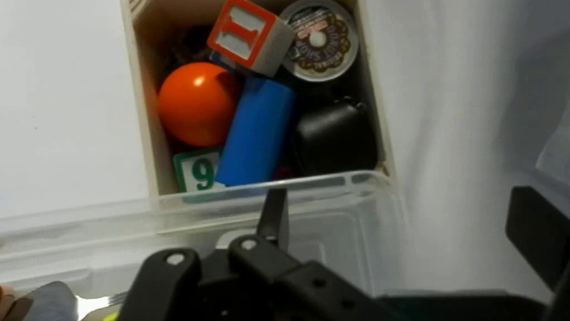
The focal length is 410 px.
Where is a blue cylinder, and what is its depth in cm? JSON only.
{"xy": [257, 128], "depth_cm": 22.0}
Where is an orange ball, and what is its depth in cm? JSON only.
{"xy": [195, 108], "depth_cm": 22.0}
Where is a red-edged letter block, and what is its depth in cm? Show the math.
Position in the image: (243, 32)
Endpoints: (215, 21), (284, 56)
Size in pixels = sqrt((284 - 215)^2 + (56 - 21)^2) = 77 px
True size ≈ 3.9 cm
Depth = focal length * true size / size in pixels = 410 * 3.9 / 77 = 20.8 cm
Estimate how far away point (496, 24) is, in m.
0.299
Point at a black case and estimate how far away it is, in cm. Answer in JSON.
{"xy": [336, 136], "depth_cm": 23.3}
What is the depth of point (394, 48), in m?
0.293
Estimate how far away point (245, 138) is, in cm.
22.0
